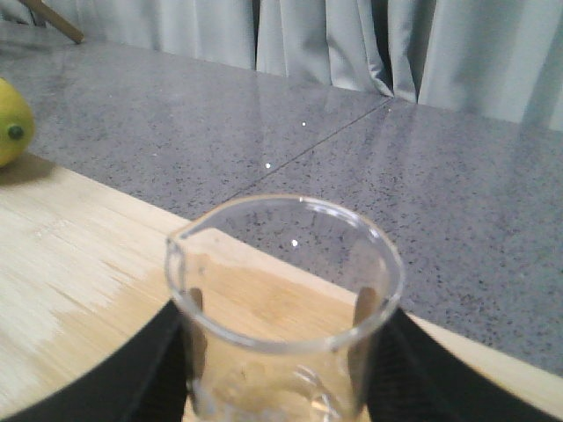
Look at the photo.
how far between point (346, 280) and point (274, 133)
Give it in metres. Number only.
0.28
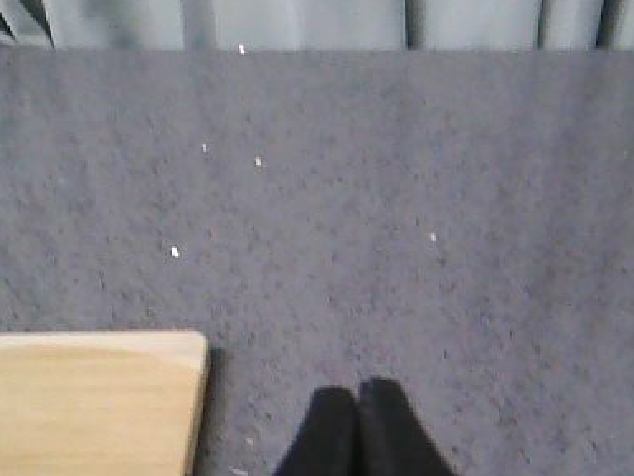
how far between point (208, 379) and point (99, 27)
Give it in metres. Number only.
0.38
